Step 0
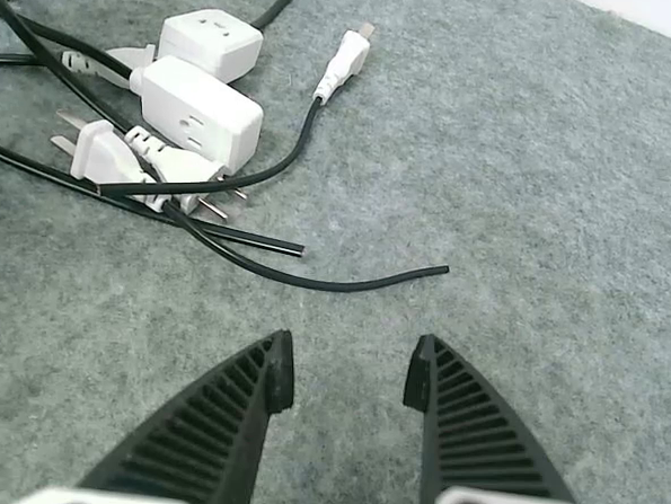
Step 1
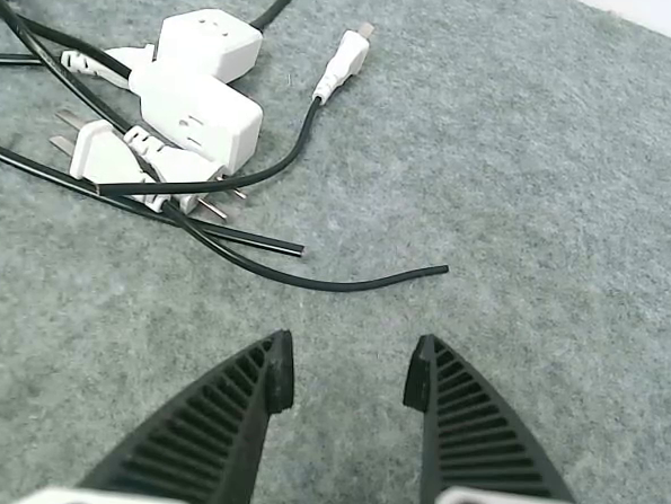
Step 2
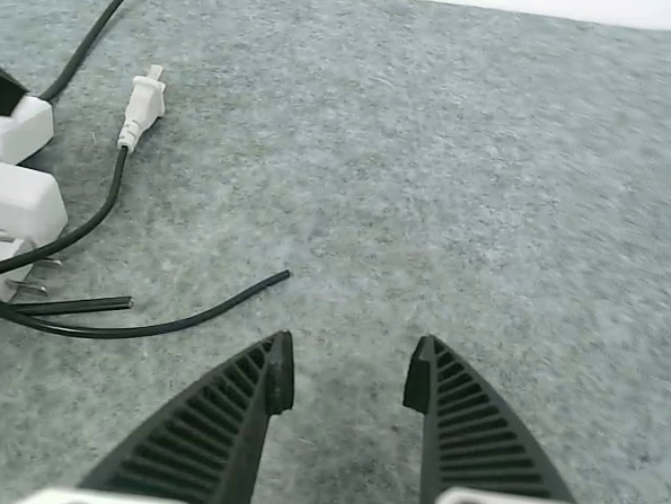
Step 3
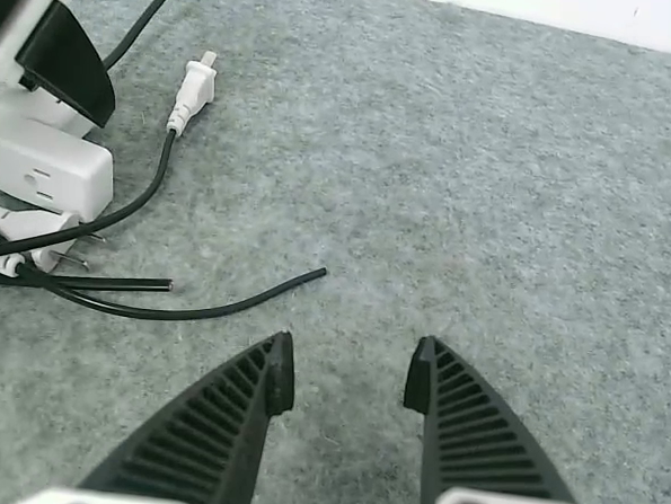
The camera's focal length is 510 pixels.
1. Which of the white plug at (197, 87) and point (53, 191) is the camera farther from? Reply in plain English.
The white plug at (197, 87) lies farther out.
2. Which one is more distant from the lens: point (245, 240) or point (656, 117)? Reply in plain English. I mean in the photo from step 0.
Point (656, 117) lies farther out.
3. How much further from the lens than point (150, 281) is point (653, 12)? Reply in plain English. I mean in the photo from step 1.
Point (653, 12) is farther by 7.2 inches.
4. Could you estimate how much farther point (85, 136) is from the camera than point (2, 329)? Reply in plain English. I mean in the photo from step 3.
Around 2.4 inches deeper.
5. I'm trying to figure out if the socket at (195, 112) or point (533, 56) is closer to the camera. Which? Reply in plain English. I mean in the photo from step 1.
It's the socket at (195, 112).
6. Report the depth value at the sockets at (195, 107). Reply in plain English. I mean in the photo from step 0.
The sockets at (195, 107) sits about 7.9 inches away.
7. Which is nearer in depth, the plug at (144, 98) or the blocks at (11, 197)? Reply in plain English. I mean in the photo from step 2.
the blocks
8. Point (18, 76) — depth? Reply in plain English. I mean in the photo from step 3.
Somewhere near 6.4 inches.
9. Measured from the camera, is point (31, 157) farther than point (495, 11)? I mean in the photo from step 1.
no
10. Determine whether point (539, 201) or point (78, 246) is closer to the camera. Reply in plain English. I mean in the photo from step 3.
Point (78, 246) is in front.
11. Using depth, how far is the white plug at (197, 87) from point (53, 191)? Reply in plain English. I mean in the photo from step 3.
roughly 3.7 inches
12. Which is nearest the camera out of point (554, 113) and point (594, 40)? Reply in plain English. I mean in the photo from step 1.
Point (554, 113).
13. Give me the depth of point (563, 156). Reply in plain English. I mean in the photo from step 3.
About 11.7 inches.
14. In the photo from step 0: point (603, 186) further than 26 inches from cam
no
